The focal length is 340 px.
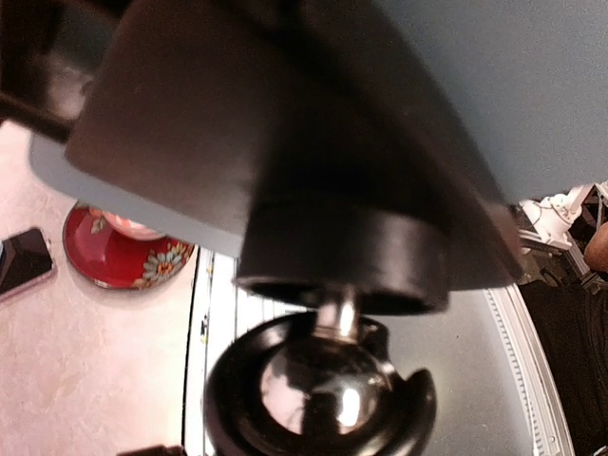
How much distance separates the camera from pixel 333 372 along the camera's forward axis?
6.6 centimetres

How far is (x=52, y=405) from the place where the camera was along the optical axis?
0.210m

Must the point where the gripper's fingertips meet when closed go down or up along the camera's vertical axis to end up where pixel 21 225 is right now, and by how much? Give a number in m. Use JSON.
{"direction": "up", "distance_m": 0.055}

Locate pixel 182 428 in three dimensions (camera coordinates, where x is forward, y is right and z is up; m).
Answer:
(0.250, -0.109, -0.179)

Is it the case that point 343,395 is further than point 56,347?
No

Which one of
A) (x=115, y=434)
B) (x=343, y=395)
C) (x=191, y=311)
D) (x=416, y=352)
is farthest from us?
(x=416, y=352)

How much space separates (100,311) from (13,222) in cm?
17.1

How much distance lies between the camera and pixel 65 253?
1.014 feet

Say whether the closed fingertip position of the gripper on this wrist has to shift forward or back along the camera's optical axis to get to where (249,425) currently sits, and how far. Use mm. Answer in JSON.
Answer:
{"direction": "back", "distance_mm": 32}

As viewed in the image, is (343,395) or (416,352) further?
(416,352)

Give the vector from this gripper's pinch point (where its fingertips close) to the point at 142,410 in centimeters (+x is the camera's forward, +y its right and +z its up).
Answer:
(15.1, -14.7, -11.2)

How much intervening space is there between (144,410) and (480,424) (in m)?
0.401

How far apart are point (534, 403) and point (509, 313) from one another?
177 millimetres

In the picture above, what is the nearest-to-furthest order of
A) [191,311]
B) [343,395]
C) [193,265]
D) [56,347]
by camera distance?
[343,395], [56,347], [191,311], [193,265]

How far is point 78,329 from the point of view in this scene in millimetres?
267

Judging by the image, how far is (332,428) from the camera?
0.201 feet

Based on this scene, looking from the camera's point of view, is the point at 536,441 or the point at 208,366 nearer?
the point at 208,366

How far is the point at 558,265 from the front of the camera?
2.639 metres

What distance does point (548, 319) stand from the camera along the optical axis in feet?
1.856

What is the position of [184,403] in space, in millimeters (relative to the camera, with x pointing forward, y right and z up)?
(268, -111, -161)

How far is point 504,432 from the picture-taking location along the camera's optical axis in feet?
1.154

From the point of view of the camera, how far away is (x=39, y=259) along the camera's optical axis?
11.05 inches

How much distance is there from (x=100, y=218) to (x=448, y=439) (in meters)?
0.496

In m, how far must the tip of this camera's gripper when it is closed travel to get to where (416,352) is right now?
0.351

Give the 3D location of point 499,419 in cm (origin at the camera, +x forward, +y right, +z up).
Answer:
(36.4, 27.3, -26.8)

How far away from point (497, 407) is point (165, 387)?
1.411 feet
